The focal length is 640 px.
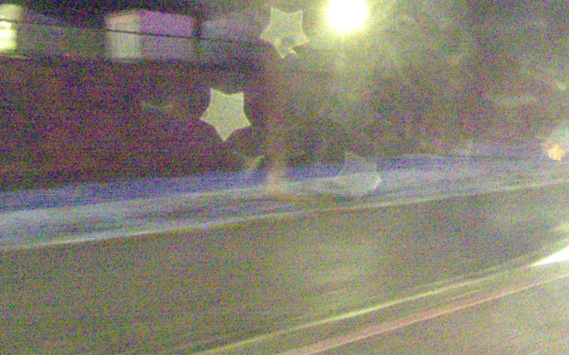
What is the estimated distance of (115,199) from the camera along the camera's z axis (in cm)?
1227

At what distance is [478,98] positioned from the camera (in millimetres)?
31029

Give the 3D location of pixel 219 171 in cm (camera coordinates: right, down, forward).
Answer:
(-200, -20, 1983)

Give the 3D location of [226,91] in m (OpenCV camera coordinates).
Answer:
(-2.18, -3.12, 23.86)

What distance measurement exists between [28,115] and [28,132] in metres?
0.45

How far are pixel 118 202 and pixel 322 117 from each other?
59.3 ft

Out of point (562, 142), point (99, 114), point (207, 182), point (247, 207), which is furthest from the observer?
point (562, 142)

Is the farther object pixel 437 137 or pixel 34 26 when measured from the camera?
pixel 437 137

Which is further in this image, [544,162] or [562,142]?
[562,142]

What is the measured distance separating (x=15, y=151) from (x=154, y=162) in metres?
4.87

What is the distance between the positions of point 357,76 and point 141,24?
35.7 ft

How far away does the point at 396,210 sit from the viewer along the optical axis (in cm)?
921

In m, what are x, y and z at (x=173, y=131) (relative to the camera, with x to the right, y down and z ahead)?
(-3.76, -1.50, 21.71)

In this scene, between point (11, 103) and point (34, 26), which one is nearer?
point (11, 103)

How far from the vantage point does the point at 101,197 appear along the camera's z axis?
12569mm

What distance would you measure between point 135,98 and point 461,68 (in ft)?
61.8

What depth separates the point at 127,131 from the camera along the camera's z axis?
2016 centimetres

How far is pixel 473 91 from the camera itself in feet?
103

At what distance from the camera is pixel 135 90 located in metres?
20.4

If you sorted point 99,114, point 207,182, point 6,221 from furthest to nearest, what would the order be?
1. point 99,114
2. point 207,182
3. point 6,221

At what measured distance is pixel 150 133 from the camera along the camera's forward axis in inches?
822

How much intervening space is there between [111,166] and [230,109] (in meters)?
5.82

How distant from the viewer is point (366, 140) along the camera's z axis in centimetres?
2867
